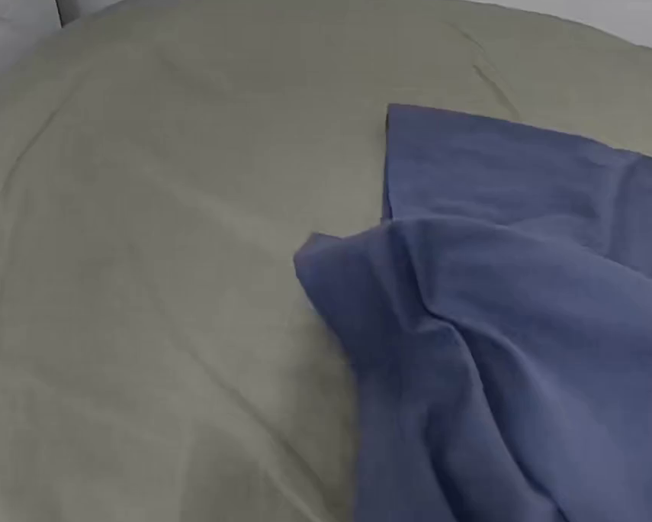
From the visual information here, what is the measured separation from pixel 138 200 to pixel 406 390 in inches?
8.15

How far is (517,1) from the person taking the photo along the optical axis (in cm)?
79.5

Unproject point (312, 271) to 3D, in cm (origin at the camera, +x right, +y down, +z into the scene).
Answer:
(-0.6, 0.4, 19.8)

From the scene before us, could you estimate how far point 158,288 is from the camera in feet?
0.693

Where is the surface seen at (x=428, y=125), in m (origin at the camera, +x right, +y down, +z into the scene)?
(0.069, -0.100, 0.303)

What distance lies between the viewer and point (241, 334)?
0.614ft

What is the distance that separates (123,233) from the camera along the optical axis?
0.803 feet

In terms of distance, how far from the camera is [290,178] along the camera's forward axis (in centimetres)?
26.6

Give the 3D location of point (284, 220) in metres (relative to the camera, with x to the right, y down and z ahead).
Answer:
(-0.023, -0.022, 0.237)

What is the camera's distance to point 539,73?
427mm

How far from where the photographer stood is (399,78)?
1.249 ft

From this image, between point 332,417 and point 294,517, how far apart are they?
0.135ft

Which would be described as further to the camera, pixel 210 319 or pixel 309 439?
pixel 210 319

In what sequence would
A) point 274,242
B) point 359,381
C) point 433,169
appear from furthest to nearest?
point 433,169
point 274,242
point 359,381

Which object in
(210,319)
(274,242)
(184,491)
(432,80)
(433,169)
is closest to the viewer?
(184,491)

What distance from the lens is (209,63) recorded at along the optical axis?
437 mm

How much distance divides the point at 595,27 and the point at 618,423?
0.980 m

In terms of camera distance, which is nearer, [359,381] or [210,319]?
[359,381]

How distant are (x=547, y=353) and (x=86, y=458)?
203 mm

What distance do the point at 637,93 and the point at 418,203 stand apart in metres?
0.425

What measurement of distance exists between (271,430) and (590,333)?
14.3 cm

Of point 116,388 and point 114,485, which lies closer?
point 114,485

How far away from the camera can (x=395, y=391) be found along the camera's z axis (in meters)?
0.158
